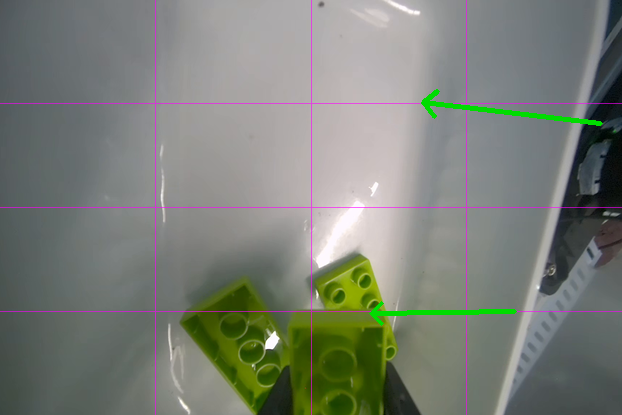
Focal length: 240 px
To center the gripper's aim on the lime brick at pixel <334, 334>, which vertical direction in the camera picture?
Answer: Up.
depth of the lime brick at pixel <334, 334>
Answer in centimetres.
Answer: It's roughly 7.8 cm from the lens.
